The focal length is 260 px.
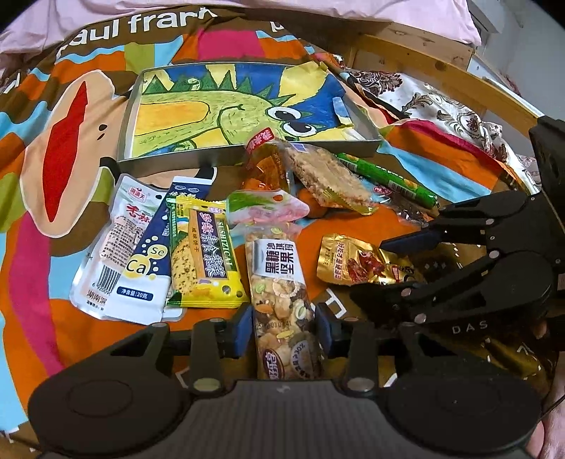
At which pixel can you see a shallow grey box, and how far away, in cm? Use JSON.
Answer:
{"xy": [220, 157], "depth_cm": 28.2}

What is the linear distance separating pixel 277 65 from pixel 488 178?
0.416 metres

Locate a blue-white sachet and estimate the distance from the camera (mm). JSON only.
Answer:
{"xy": [148, 268], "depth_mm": 171}

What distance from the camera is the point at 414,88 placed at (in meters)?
0.412

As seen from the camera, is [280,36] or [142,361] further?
[280,36]

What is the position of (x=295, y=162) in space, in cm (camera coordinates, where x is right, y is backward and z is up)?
(1.1, -25.7, 8.4)

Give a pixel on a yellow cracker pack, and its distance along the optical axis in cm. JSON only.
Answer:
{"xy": [205, 258], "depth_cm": 18.2}

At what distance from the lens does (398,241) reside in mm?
206

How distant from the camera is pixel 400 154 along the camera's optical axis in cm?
36.7

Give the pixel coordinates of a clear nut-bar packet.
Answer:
(283, 282)

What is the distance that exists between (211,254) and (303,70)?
44.2cm

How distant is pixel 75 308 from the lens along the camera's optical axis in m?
0.131

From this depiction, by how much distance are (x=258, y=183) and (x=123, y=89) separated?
12.68 inches

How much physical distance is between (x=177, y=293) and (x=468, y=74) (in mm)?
638

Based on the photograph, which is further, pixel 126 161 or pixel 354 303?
pixel 126 161

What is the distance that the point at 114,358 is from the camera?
0.061m

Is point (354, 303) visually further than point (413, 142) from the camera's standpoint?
No

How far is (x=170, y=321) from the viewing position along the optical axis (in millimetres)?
155

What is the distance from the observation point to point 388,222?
9.89 inches

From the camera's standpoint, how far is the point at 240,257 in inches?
7.83

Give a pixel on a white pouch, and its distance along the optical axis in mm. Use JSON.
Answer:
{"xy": [106, 244], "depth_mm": 170}

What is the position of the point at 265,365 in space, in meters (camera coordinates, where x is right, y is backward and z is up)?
(-0.011, -0.130, -0.065)
